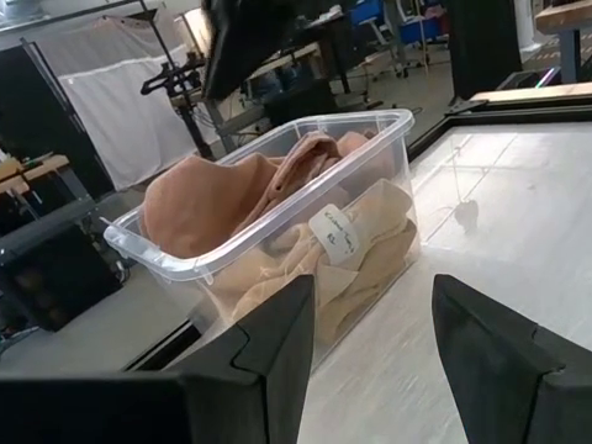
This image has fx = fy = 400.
How far must I push the gripper forward so the fingertips line up with the salmon pink towel located at (211, 204)?
[a] 222 millimeters
[b] 55 millimeters
[c] 87 millimeters
[d] 139 millimeters
[a] 222 millimeters

To grab the salmon pink towel located at (211, 204), do I steer left or right?
[a] left
[b] right
[a] left

